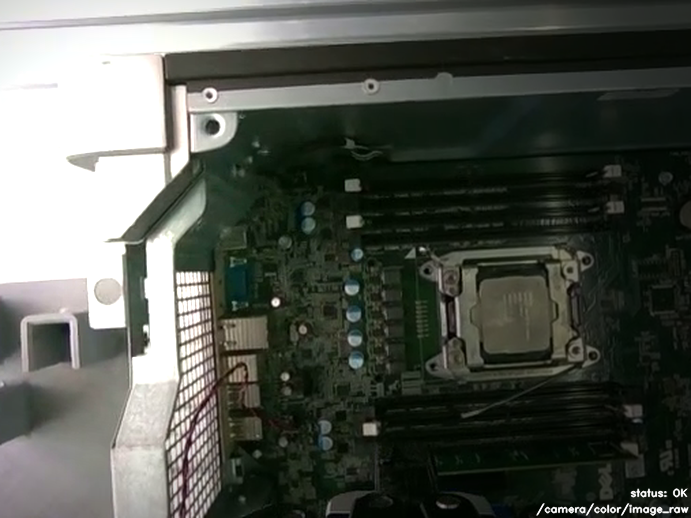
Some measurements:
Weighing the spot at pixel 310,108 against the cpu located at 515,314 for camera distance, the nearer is the spot at pixel 310,108.
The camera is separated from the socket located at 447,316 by 31 cm.
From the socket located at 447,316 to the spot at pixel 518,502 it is 12 cm.
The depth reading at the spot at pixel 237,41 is 34 cm.
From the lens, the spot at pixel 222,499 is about 27 cm away.
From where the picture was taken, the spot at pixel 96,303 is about 18 cm away.
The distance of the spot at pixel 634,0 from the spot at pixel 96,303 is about 36 cm.
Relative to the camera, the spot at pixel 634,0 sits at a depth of 34 cm.
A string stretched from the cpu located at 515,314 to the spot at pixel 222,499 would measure 18 cm.
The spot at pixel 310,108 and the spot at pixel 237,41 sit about 20 cm from each other.
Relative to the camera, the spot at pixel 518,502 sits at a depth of 31 cm.
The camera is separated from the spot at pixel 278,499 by 31 cm.
